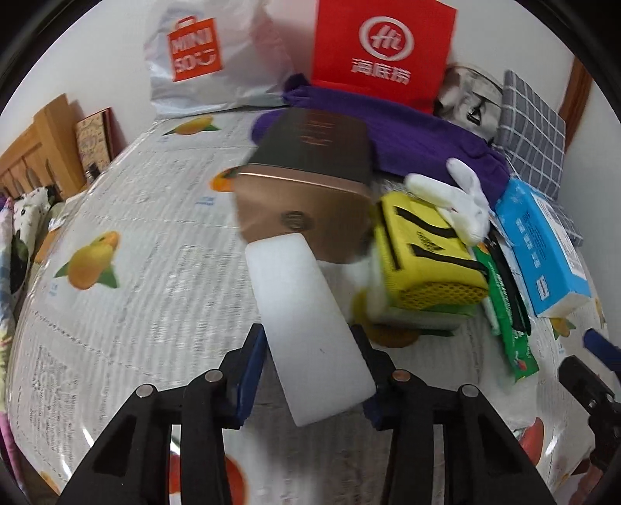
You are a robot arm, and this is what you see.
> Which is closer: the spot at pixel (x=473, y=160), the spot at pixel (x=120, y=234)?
spot at pixel (x=120, y=234)
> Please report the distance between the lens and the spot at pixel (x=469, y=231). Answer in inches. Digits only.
4.9
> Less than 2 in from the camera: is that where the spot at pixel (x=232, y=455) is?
Nope
